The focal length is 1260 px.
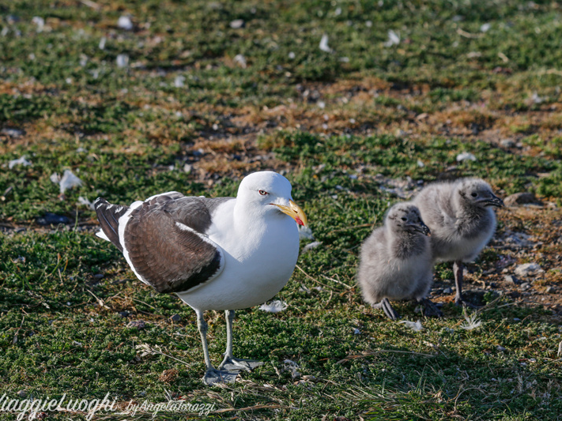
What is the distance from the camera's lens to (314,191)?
14662 mm

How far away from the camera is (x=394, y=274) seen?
438 inches

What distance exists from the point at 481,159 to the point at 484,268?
3.58 metres

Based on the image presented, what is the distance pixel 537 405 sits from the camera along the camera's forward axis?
8684 mm

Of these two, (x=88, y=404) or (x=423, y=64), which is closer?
(x=88, y=404)

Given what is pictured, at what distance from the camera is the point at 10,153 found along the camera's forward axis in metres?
15.7

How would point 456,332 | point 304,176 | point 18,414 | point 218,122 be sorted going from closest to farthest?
point 18,414 → point 456,332 → point 304,176 → point 218,122

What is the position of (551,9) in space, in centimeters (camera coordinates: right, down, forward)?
(553, -413, 2575)

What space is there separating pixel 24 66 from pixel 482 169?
8.36 metres

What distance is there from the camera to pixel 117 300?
1135 cm

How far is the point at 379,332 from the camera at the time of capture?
10698 millimetres

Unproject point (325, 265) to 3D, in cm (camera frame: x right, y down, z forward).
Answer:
(44, 54, 1258)

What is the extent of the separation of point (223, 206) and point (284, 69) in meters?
12.2

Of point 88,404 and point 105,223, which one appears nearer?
point 88,404

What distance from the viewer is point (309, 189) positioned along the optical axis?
48.1ft

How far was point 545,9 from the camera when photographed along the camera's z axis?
2557 cm

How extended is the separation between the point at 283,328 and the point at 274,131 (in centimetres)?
690

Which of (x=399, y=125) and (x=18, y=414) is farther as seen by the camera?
(x=399, y=125)

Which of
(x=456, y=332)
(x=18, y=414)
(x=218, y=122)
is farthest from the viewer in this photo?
(x=218, y=122)

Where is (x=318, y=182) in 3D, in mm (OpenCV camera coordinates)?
(436, -325, 14779)

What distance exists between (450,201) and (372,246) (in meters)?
1.00

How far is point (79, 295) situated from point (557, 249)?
4910 mm

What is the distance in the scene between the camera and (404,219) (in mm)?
11344
